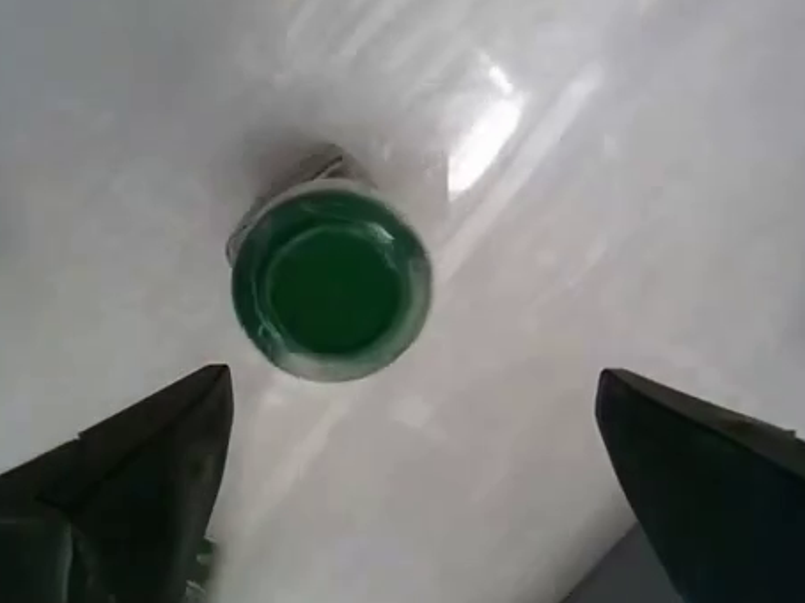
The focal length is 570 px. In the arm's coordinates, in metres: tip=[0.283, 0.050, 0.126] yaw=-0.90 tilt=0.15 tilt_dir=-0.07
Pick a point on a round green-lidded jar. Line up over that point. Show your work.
Round green-lidded jar: at (330, 282)
Where the gripper would land: (357, 258)
Error right in the image ≈ -0.015 m
Error up in the image ≈ 0.013 m (measured parallel to the ground, though from here the point appears below the landing spot)
Image right, in the arm's axes = (cos(yaw), sin(yaw)) = (cos(-0.90), sin(-0.90)) = (0.622, -0.783)
Image up, in the arm's axes = (-sin(yaw), cos(yaw)) = (0.783, 0.622)
Move = error right × image right + error up × image up = -0.015 × (0.622, -0.783) + 0.013 × (0.783, 0.622) = (0.001, 0.020) m
Goal = tip + move = (0.283, 0.050) + (0.001, 0.020) = (0.284, 0.070) m
Length of the move = √(0.001² + 0.020²) = 0.02002 m
Lined up already (within 0.02 m)? 0.02002 ≥ 0.02, so no
